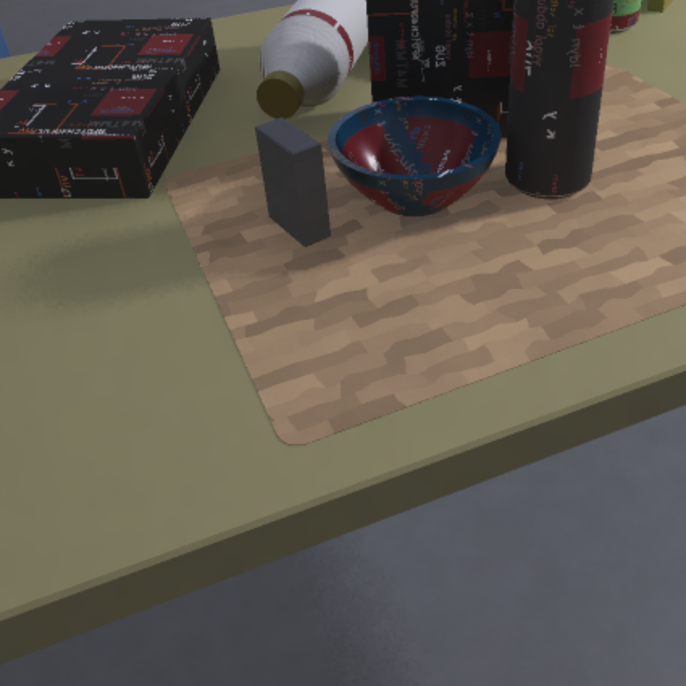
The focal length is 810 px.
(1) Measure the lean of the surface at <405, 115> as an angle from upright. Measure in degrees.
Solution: 21°
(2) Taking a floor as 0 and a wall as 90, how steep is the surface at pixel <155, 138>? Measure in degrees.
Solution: 90°
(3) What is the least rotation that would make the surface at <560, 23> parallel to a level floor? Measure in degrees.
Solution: 90°
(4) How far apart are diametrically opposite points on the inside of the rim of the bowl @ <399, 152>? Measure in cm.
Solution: 9 cm
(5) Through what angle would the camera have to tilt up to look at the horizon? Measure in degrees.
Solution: 42°
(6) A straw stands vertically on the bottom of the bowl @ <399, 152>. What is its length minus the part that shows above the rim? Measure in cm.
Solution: 4 cm
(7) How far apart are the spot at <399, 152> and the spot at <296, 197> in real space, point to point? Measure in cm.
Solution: 10 cm
